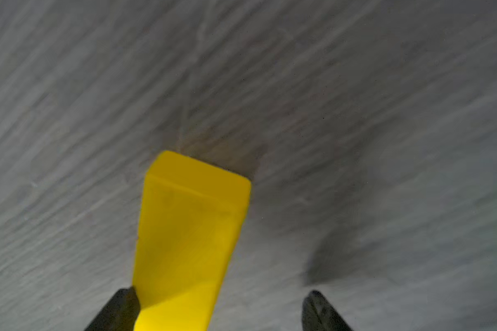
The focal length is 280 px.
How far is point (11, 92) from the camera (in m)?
0.082
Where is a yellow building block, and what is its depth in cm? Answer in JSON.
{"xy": [196, 198], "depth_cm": 7.2}
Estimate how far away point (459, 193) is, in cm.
8.0
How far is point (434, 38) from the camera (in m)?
0.065
